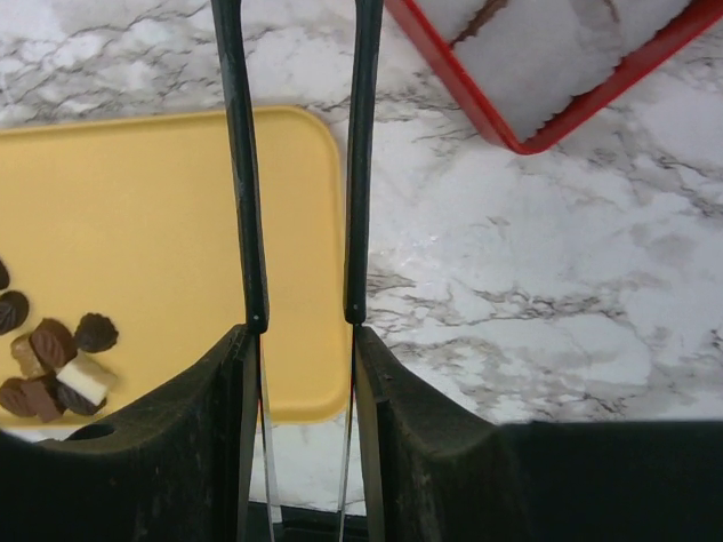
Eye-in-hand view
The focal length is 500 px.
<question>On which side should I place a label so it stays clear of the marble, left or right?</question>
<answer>left</answer>
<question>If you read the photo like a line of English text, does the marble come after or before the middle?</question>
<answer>after</answer>
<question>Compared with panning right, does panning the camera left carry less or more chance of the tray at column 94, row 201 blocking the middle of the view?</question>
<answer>more</answer>
